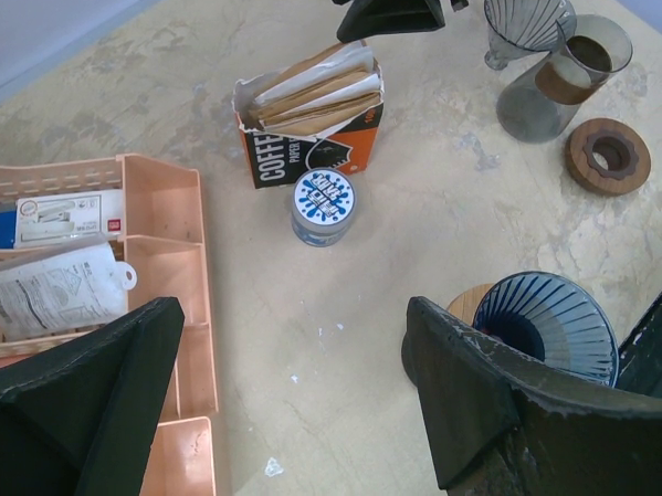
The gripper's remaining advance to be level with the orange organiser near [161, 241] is 7 inches.
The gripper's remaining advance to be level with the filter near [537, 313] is 3 inches.
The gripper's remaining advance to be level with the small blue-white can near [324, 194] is 9 inches.
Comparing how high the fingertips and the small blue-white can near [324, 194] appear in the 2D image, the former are lower.
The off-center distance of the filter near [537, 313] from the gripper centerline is 7 inches right.
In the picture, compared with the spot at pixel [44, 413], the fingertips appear higher.
